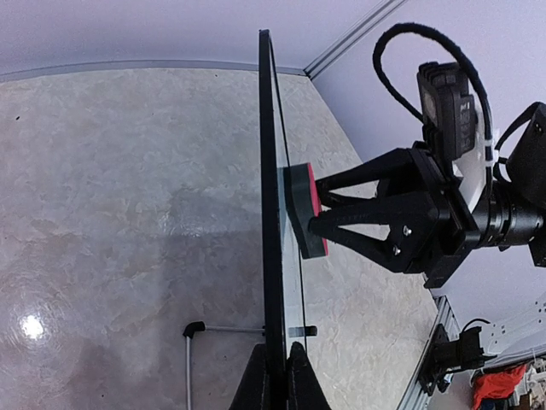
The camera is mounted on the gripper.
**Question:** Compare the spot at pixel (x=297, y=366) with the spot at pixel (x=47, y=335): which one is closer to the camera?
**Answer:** The spot at pixel (x=297, y=366) is nearer.

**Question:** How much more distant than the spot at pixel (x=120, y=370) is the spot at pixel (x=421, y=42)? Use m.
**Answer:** The gap is 0.362 metres.

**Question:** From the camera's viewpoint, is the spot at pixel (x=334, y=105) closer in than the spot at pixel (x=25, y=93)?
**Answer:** no

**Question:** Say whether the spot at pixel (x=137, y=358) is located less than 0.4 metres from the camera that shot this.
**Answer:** yes

